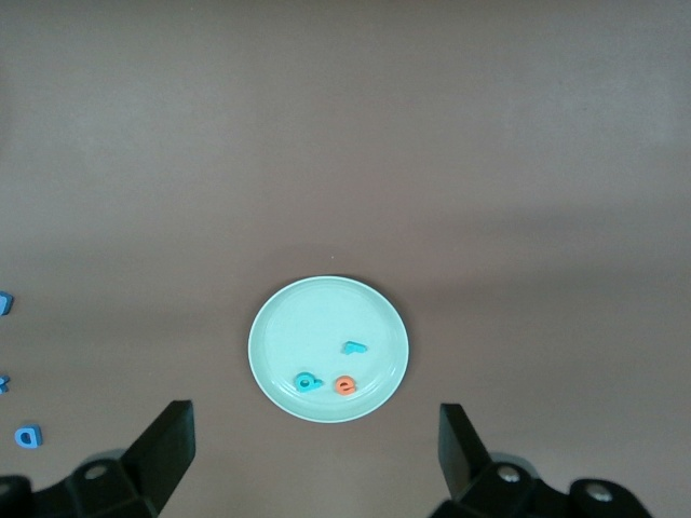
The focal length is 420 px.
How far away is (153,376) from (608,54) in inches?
26.47

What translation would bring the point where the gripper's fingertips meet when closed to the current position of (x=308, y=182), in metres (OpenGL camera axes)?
(-0.036, 0.151, -0.327)

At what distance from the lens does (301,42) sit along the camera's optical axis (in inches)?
17.91

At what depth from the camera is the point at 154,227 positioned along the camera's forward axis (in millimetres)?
505

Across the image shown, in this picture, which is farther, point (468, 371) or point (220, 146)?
point (468, 371)

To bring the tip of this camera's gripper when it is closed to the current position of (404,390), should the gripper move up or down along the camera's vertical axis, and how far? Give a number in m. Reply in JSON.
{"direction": "down", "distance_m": 0.112}

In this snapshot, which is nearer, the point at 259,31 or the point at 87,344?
the point at 259,31

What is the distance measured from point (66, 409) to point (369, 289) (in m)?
0.449

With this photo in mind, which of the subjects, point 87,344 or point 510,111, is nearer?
point 510,111

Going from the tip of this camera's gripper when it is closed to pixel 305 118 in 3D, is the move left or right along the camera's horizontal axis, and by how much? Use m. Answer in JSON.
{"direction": "left", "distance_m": 0.038}

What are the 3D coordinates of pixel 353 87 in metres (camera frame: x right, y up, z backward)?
(0.006, 0.193, -0.466)

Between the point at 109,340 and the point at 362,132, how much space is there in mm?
417

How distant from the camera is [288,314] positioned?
527 millimetres

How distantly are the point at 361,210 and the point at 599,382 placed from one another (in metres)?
0.390

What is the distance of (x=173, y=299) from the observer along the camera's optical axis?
0.527 meters

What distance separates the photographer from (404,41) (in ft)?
1.490

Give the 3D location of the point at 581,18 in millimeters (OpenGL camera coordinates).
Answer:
(253, 262, -448)

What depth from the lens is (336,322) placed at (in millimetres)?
530

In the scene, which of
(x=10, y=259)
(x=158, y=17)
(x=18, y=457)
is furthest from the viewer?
(x=18, y=457)

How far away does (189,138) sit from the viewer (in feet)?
1.573

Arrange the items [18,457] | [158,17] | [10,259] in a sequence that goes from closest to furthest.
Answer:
[158,17] → [10,259] → [18,457]

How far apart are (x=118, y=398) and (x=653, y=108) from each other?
755 mm

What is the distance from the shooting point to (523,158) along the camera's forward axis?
48.2 centimetres

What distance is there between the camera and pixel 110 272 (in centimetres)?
51.9

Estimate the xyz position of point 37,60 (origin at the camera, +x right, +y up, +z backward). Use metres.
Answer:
(-0.346, 0.223, -0.461)

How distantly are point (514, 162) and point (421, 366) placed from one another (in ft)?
0.911

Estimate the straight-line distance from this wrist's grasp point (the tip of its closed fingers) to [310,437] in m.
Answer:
0.452
